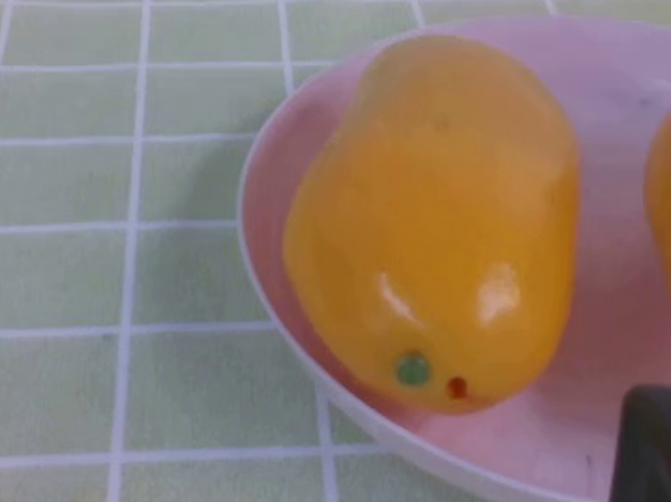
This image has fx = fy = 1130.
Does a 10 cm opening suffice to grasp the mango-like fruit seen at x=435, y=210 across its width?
yep

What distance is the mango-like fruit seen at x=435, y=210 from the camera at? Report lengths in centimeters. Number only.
23.2

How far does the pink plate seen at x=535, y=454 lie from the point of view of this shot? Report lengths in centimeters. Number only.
25.7

